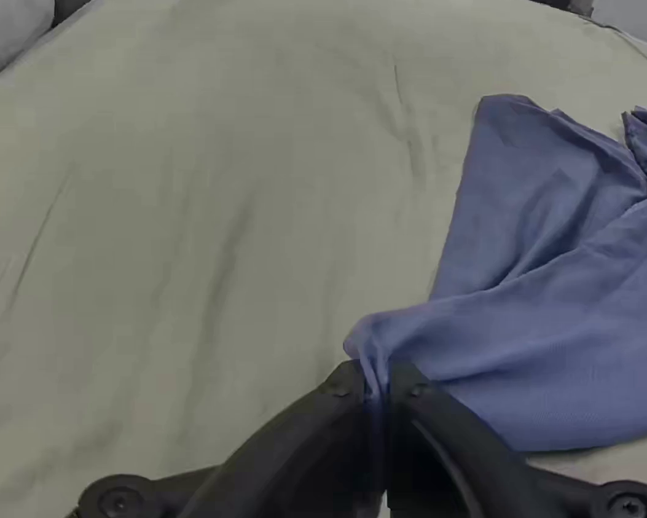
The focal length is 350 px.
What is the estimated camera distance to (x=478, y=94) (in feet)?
1.155

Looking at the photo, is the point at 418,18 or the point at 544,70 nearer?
the point at 544,70

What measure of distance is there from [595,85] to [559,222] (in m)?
0.405

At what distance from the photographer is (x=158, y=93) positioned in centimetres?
35.4

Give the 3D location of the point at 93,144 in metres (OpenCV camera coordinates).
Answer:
(-0.247, -0.111, 0.309)

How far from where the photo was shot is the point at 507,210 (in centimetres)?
23.9

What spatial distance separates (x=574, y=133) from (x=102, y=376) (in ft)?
1.456

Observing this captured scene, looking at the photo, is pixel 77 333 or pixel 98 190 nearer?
pixel 77 333

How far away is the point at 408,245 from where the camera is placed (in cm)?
23.7

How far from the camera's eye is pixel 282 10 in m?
0.505

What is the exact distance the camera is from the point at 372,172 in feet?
0.907

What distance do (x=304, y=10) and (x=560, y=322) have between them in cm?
60.3

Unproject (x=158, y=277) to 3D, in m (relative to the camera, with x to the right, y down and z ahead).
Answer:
(-0.113, 0.015, 0.225)

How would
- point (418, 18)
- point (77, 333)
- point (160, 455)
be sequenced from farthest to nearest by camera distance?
point (418, 18)
point (77, 333)
point (160, 455)

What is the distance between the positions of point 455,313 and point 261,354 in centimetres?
11.0

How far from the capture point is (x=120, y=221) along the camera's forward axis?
0.826ft

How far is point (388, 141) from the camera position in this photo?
300 millimetres

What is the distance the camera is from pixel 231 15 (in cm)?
49.8

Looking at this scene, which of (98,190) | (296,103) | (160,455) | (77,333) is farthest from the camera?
(296,103)

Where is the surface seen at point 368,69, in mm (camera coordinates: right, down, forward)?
(50, -227, 376)

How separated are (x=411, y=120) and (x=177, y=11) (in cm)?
55.2

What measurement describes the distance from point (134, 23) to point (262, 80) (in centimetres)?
42.6

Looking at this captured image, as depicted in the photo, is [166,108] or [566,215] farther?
[166,108]
